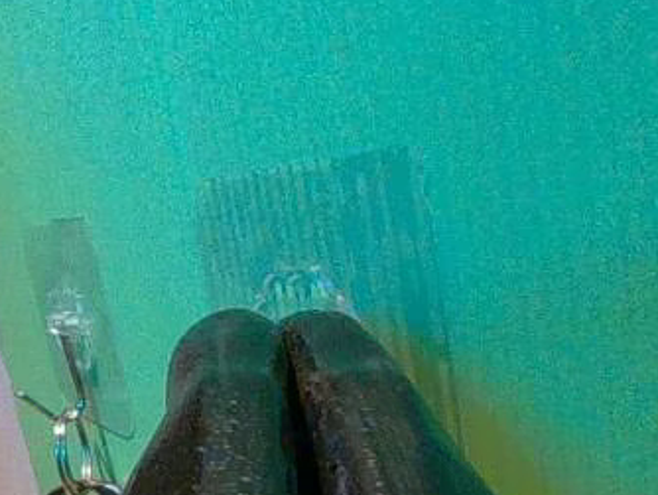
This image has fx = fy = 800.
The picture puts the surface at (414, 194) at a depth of 0.101 meters.
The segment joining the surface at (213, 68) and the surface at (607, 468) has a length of 0.080 meters.
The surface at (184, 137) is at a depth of 0.138 meters.
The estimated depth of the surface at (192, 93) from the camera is 0.133 meters.
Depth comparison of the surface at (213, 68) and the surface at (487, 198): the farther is the surface at (213, 68).
